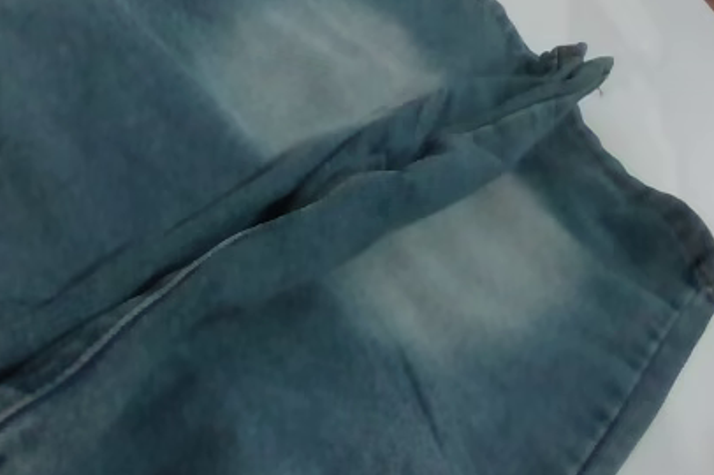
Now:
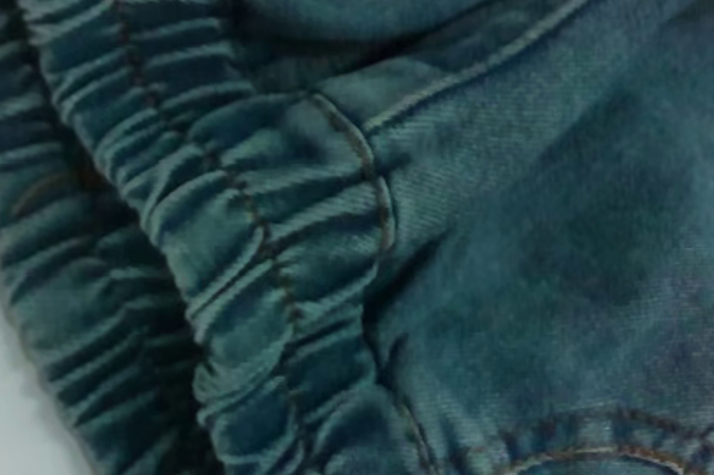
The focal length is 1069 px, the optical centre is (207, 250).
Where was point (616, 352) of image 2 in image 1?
out of view
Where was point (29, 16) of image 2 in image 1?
out of view
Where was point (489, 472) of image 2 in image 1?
out of view
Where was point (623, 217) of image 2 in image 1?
[192, 465]
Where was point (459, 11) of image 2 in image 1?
[45, 343]
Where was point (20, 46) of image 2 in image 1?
out of view
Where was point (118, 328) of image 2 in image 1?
out of view
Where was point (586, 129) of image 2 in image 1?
[159, 406]
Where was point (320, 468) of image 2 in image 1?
out of view
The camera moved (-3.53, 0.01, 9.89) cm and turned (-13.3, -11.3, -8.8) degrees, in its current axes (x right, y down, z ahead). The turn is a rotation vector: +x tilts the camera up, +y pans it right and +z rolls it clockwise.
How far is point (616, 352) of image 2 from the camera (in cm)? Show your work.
In image 1: out of view, so can't triangulate
Estimated depth: about 23.3 cm
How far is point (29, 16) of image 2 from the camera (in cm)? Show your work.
In image 1: out of view, so can't triangulate
Estimated depth: about 18.8 cm
